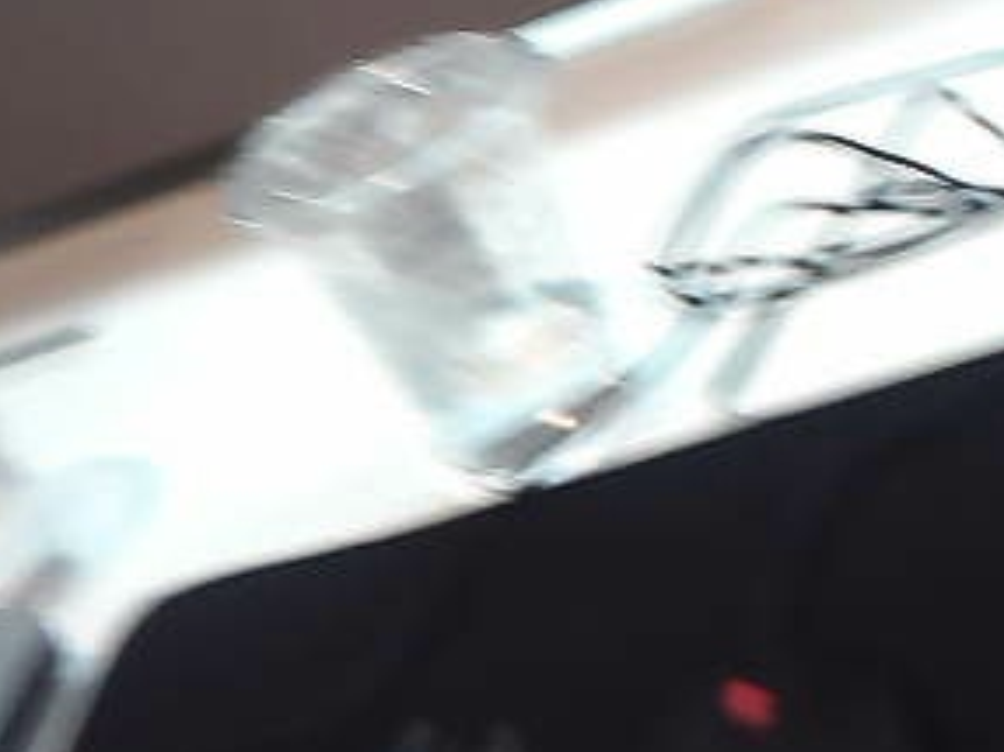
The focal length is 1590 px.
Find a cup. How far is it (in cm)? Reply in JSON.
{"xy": [407, 183], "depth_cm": 39.2}
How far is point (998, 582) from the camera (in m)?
0.333
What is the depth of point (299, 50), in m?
0.746
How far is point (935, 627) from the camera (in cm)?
32.9
